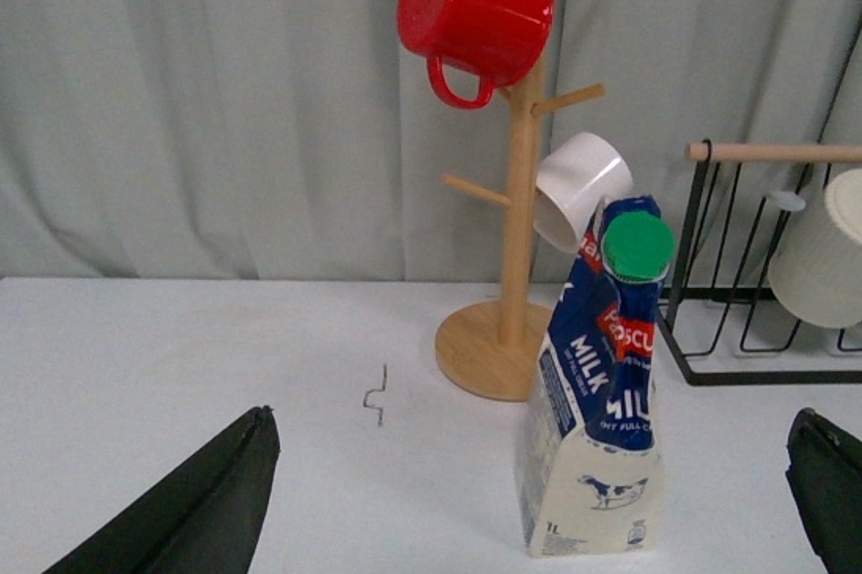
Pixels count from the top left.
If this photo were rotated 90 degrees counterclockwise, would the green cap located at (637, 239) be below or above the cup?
above

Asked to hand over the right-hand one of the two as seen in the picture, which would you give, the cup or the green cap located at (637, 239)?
the green cap

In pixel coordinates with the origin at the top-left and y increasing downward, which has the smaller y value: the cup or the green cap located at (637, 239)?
the cup

